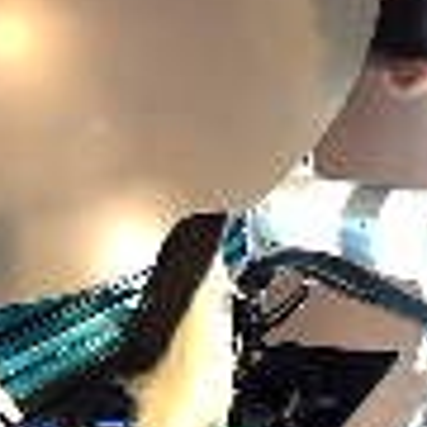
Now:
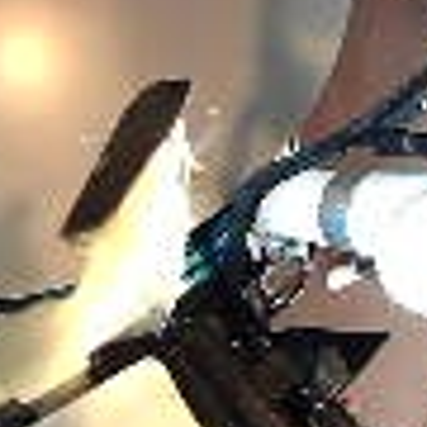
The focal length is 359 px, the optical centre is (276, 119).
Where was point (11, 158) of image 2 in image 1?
[19, 146]
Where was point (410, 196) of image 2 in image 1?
out of view
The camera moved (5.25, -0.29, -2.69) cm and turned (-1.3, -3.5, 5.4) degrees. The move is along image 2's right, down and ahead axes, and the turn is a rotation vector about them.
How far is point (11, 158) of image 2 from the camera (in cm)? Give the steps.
Match in image 1: (19, 146)
Lens distortion: too large to triangulate
Depth: about 23.0 cm
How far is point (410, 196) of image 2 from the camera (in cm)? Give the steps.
Match in image 1: out of view, so can't triangulate
Depth: about 32.5 cm
